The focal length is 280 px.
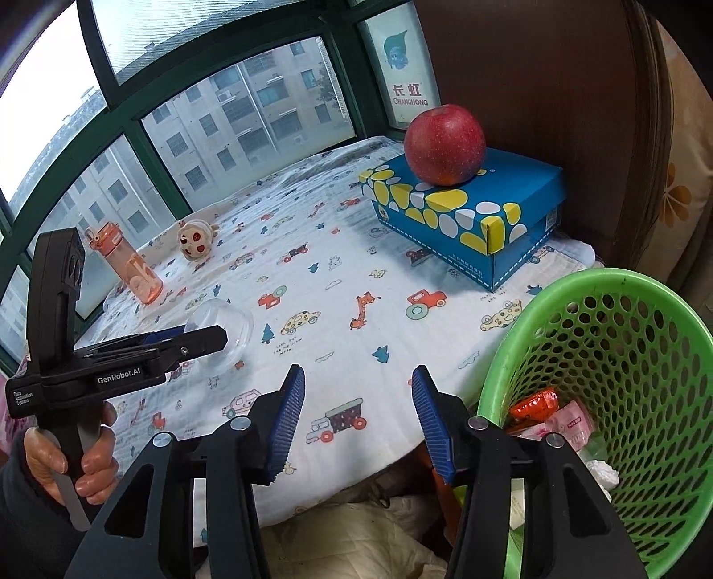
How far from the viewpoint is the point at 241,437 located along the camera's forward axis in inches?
2.74

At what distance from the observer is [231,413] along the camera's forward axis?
0.851 feet

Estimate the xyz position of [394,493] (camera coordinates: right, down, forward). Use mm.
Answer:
(67, 327, 388)

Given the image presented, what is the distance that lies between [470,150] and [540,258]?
14.4 cm

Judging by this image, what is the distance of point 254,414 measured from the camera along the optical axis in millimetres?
85

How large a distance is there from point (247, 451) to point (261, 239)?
48.3cm

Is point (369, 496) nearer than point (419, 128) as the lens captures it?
No

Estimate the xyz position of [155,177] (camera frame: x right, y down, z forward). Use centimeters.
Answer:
(-55.1, -34.7, 54.7)

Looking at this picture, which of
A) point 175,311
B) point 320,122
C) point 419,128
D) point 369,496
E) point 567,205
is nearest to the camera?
point 419,128

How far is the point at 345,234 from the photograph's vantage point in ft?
1.351

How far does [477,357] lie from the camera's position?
0.688 feet

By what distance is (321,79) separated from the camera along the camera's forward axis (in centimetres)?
61.0

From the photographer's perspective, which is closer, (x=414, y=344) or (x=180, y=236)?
(x=414, y=344)

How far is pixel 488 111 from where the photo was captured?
26.4 cm

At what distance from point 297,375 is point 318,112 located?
83.2 cm

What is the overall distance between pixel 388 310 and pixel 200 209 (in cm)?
65.2

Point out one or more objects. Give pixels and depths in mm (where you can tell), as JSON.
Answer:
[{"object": "red apple", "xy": [445, 145], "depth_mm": 211}, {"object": "dome", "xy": [236, 324]}, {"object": "small plush toy", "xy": [195, 240], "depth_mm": 509}, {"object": "blue tissue box", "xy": [481, 218], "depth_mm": 200}, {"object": "green mesh basket", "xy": [624, 311]}, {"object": "orange water bottle", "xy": [133, 267]}]

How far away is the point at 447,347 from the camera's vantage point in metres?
0.231
